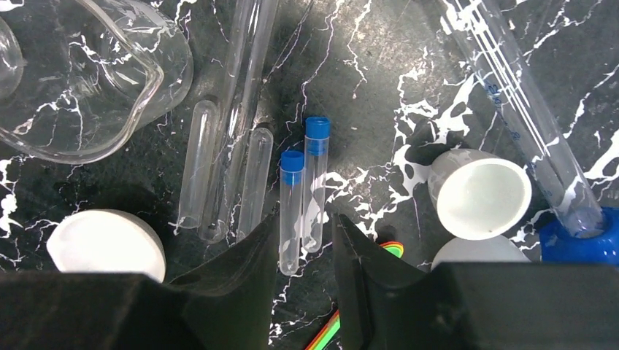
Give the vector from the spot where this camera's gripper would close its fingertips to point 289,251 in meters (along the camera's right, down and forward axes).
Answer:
(-0.006, 0.031, 0.059)

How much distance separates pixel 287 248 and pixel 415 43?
0.463 feet

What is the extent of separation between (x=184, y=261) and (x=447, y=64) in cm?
19.9

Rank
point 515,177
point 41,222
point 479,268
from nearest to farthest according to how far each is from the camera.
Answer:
point 479,268
point 515,177
point 41,222

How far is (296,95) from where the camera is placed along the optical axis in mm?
168

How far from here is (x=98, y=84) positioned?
164mm

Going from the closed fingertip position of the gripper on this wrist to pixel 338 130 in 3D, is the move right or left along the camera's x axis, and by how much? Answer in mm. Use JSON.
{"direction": "right", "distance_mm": 24}

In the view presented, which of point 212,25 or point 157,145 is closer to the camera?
point 212,25

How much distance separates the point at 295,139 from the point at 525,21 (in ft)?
0.426

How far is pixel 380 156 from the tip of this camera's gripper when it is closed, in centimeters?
6.7

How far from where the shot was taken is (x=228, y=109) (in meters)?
0.169

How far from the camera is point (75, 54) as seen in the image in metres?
0.157

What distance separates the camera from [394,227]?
20.3 centimetres

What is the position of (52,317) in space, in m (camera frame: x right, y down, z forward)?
(-0.025, 0.014, 0.031)

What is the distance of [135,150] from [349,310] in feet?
0.517

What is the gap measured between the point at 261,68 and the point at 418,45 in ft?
0.263

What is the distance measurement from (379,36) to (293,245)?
5.22 inches

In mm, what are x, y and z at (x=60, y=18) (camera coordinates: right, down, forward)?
(-120, -77, 151)

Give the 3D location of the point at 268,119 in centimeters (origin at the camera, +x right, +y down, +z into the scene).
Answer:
(-2.2, -3.2, 17.3)

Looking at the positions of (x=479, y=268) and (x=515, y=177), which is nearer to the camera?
(x=479, y=268)

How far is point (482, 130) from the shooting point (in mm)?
178

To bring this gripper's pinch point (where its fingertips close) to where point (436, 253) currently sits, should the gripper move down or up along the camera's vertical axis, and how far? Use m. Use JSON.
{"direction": "down", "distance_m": 0.033}

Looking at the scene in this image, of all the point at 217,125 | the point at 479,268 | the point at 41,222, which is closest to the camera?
the point at 479,268

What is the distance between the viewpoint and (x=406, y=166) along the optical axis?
0.610 feet

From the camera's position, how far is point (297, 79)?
165 mm

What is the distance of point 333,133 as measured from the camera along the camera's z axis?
17.8 cm
